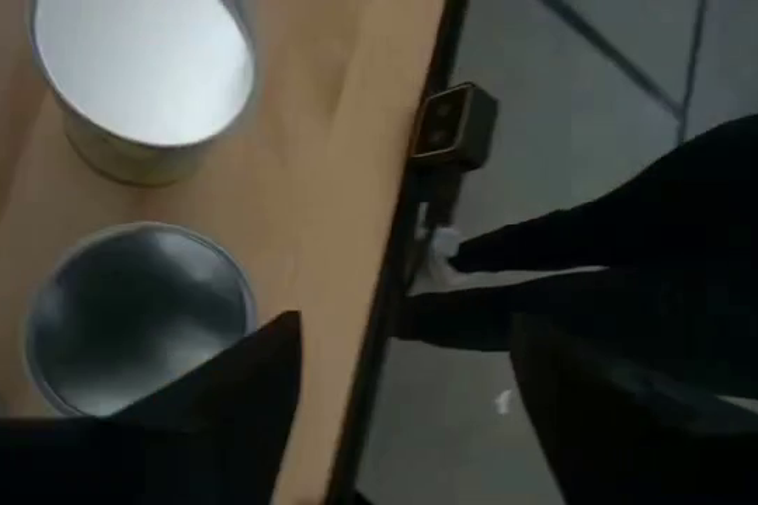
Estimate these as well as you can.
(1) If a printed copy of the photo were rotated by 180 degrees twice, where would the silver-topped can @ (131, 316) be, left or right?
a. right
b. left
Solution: b
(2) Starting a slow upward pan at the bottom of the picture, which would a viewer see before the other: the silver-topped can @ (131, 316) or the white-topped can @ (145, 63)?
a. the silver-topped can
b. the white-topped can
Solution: a
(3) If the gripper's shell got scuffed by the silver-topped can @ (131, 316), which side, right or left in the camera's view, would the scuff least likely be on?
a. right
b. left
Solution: a
